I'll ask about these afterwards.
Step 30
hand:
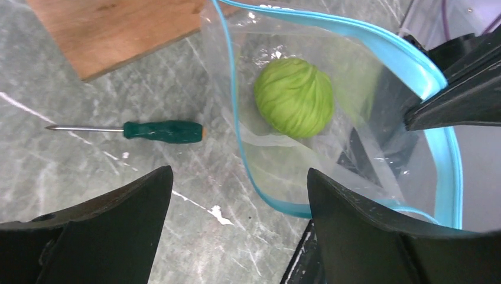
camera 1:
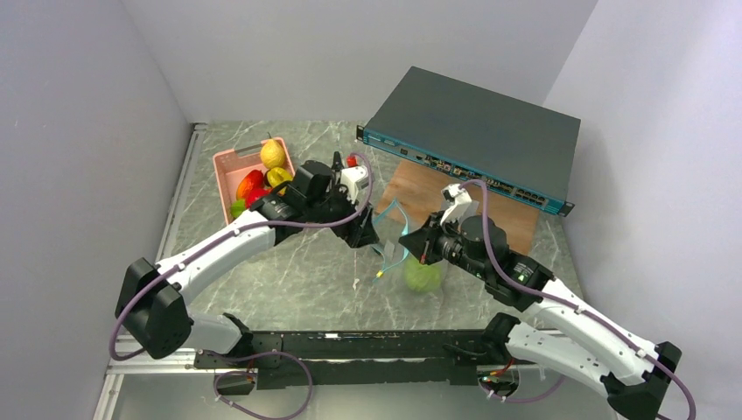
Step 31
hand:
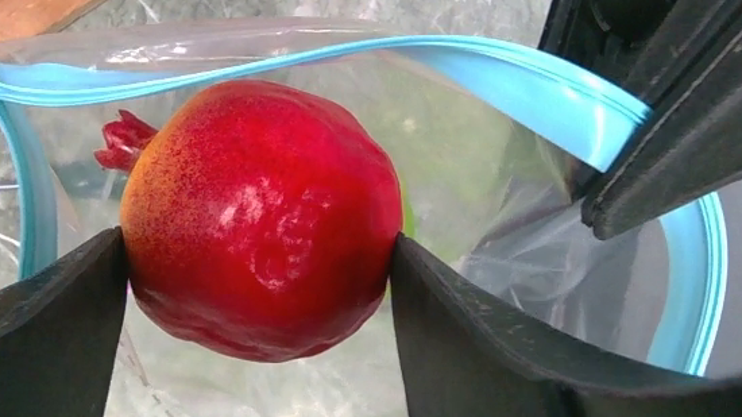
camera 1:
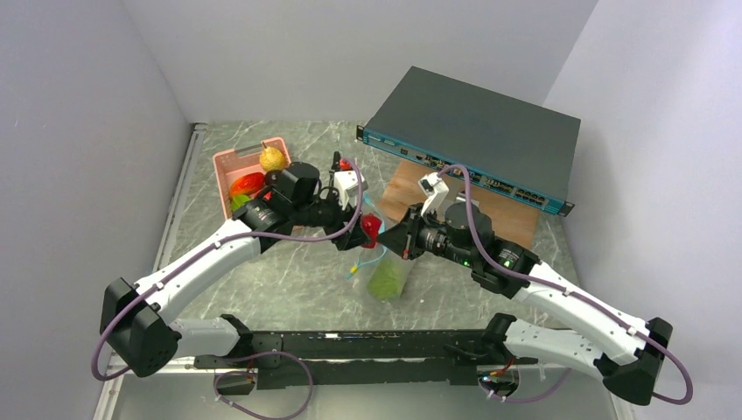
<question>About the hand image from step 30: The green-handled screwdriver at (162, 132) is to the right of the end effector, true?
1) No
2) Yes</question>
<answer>1</answer>
